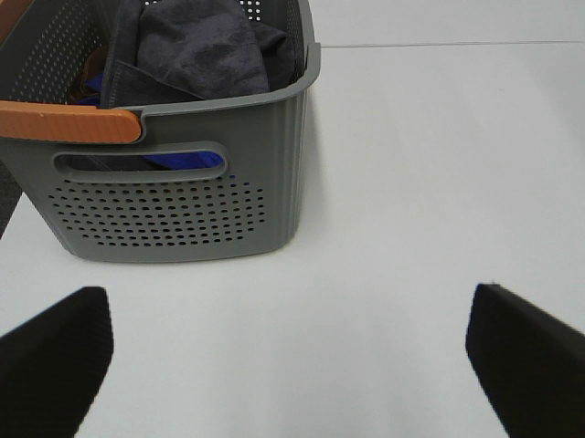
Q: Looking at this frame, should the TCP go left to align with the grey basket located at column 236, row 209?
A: yes
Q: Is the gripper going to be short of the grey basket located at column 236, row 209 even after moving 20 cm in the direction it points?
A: yes
